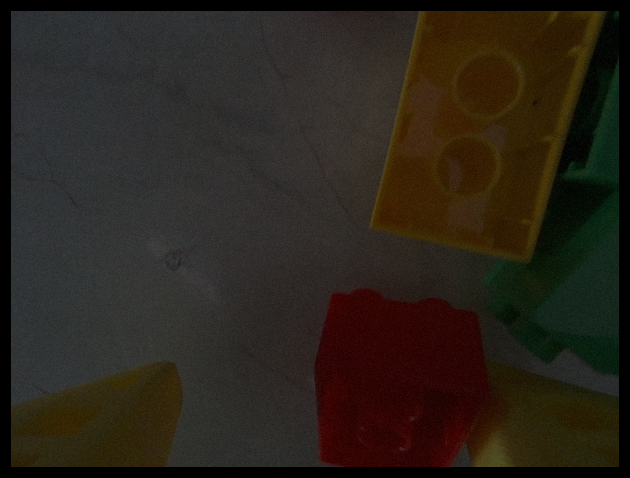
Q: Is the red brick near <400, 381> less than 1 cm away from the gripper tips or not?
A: no
